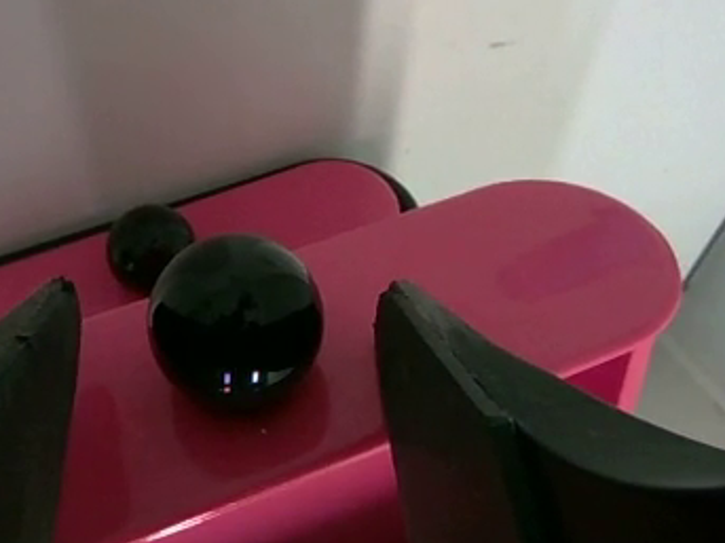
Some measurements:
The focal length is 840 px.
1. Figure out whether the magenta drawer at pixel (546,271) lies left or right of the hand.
right
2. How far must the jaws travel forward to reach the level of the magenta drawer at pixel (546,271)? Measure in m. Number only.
0.012
